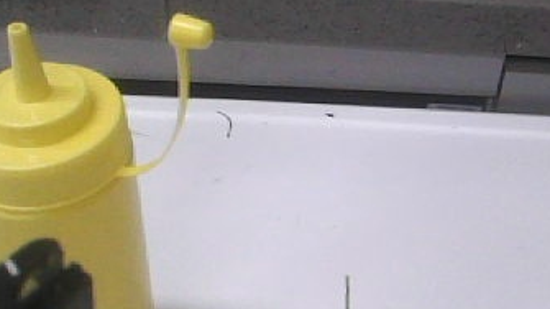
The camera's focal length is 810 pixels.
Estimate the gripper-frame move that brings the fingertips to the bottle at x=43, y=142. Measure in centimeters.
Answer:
left 10.3 cm, down 5.1 cm and forward 15.5 cm
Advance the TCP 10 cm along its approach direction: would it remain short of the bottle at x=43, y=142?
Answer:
yep
